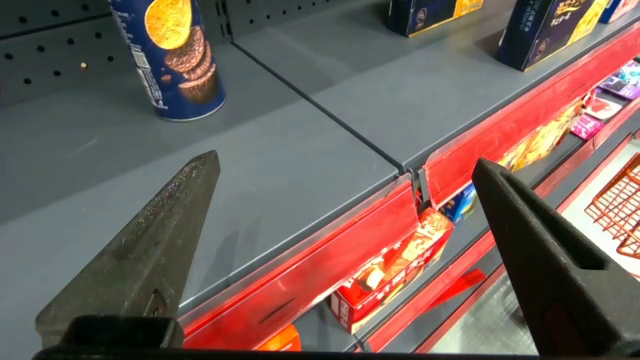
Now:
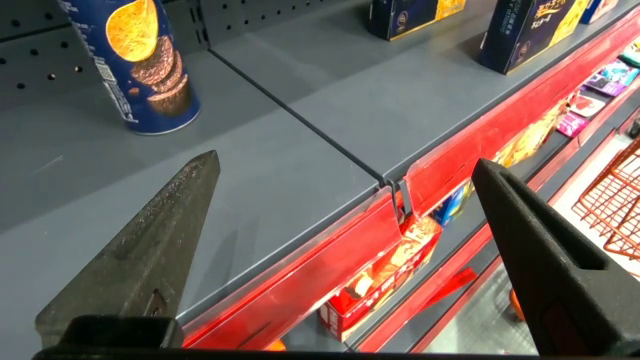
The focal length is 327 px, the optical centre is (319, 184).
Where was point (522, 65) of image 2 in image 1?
[540, 62]
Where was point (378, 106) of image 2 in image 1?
[397, 99]
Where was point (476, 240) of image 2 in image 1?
[485, 240]
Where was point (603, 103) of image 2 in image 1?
[619, 106]
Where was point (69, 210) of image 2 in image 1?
[104, 188]
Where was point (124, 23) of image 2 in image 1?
[162, 12]
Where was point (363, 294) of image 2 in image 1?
[374, 287]
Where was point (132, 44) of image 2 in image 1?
[168, 32]
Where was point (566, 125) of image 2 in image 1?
[581, 127]
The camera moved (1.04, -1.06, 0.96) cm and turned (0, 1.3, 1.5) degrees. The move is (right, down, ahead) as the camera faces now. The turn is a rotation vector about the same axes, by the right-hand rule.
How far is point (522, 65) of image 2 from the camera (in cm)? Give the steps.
Match in image 1: (540, 62)
Lens distortion: small
Corrected for the turn = (540, 62) rotated by (0, -1.3, -1.5) degrees = (526, 58)
Parallax in y = 58 - 65 = -7 px, too small to triangulate
Estimated depth ~ 35.6 cm
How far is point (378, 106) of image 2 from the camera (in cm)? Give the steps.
Match in image 1: (397, 99)
Lens distortion: small
Corrected for the turn = (397, 99) rotated by (0, -1.3, -1.5) degrees = (387, 98)
Parallax in x = 387 - 378 = 9 px, too small to triangulate
Estimated depth ~ 30.3 cm
